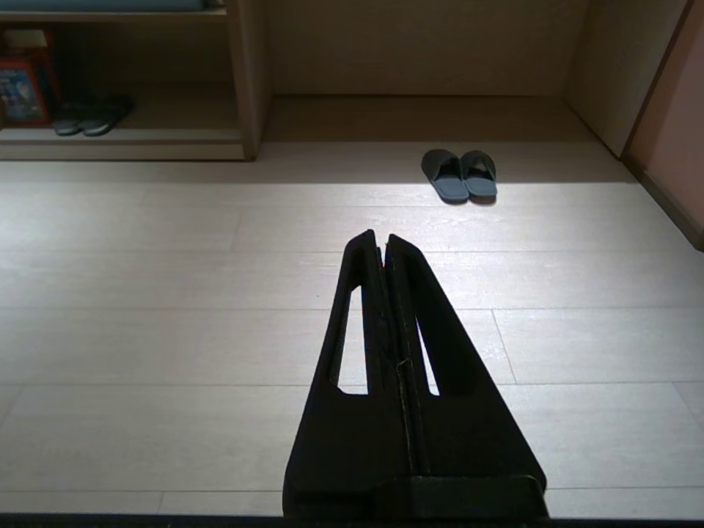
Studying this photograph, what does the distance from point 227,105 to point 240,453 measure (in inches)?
49.39

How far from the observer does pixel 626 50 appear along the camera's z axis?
58.36 inches

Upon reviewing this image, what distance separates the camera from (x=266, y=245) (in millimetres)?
1183

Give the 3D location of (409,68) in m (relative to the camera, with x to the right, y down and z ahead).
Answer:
(0.223, -0.761, 1.840)

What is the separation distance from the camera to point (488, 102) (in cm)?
187.4

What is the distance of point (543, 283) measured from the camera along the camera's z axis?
1.102 m

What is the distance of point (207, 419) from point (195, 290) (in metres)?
0.338

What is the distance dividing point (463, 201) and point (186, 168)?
844 millimetres

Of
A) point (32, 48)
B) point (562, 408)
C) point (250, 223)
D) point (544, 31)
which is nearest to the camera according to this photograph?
point (562, 408)

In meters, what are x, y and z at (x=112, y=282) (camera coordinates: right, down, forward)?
(-0.548, 0.042, 1.069)

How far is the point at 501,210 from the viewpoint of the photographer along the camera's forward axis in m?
1.321

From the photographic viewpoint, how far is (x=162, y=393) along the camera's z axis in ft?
2.800

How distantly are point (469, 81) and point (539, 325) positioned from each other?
1225mm

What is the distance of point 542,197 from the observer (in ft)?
4.510

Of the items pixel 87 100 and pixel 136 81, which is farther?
pixel 136 81

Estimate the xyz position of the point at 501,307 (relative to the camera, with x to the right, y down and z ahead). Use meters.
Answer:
(0.329, 0.095, 1.043)

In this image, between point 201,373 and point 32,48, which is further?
point 32,48

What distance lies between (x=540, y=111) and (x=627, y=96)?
0.371 m

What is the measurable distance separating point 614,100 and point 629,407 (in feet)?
3.642

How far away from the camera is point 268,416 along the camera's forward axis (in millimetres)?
825

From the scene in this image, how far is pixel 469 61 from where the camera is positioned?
1.830m

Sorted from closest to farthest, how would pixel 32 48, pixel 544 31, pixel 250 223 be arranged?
pixel 250 223 < pixel 32 48 < pixel 544 31

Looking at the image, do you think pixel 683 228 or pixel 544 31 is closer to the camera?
pixel 683 228
